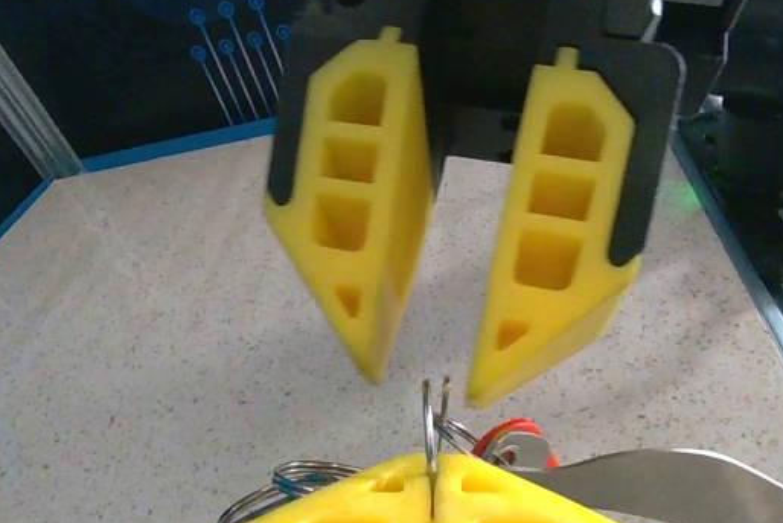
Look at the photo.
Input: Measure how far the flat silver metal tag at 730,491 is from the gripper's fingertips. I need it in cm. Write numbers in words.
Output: seven centimetres
